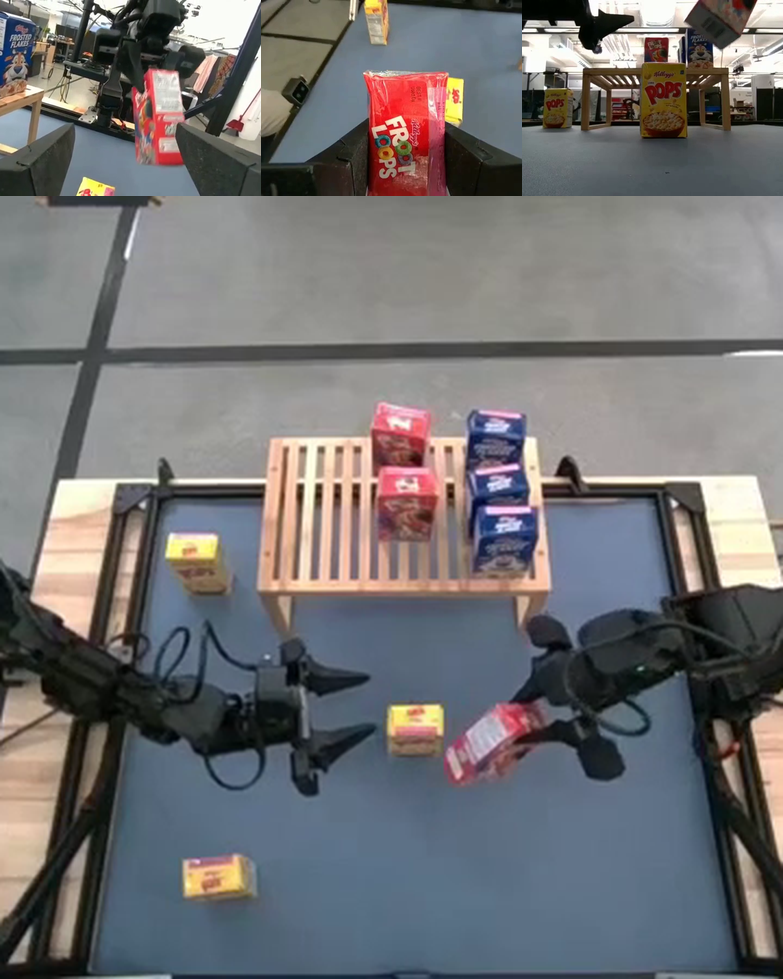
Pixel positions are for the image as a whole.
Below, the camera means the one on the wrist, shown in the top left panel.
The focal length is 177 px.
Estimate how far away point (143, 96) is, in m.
0.238
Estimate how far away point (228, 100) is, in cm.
53.6
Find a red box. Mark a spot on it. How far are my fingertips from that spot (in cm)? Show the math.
Where the fingertips would meet: at (126, 130), depth ≈ 11.0 cm
Red box: at (158, 117), depth ≈ 20.9 cm
Forward = object depth - fingertip depth = 20.9 - 11.0 = 9.9 cm
Right of the fingertips ≈ 4.8 cm
Down from the fingertips ≈ 0.2 cm
Straight-line distance = √(forward² + right² + down²) = √(9.9² + 4.8² + 0.2²) = 11.0 cm
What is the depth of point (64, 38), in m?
4.639
